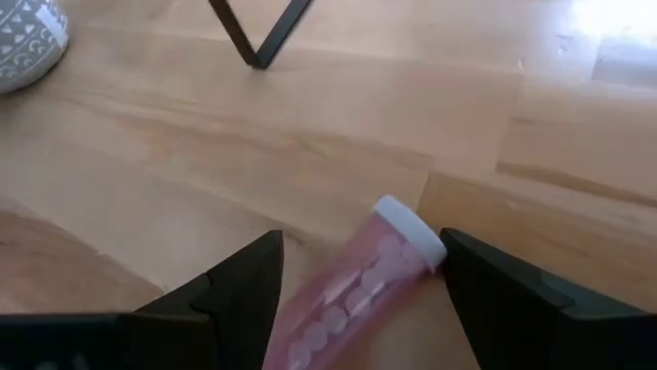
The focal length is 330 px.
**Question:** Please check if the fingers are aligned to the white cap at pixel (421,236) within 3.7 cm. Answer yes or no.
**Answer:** Yes

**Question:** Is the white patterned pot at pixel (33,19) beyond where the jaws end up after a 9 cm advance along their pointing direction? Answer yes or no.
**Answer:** Yes

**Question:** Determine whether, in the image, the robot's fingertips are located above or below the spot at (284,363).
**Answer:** Above

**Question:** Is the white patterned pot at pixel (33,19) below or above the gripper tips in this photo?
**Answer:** Above

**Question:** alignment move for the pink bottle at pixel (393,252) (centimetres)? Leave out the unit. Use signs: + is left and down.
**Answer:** [-0.9, 0.4]

